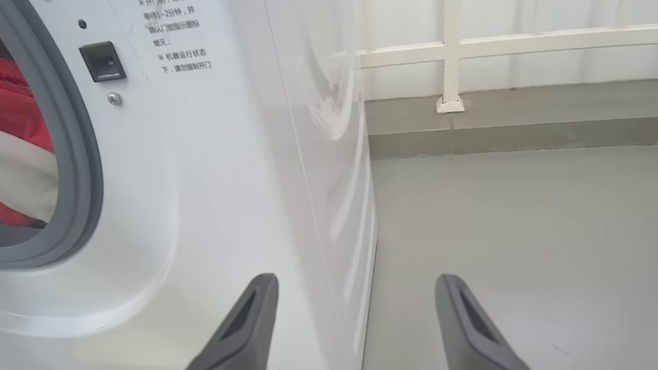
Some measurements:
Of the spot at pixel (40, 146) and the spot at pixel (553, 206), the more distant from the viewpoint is the spot at pixel (553, 206).
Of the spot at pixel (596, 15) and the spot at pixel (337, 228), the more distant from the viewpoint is the spot at pixel (596, 15).
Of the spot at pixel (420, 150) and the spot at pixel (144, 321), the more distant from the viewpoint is the spot at pixel (420, 150).
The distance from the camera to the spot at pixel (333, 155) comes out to four hundred thirty-three millimetres.
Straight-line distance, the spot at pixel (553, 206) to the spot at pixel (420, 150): three hundred ninety-two millimetres.
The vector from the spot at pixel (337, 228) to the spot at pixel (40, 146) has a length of two hundred seventy-one millimetres.
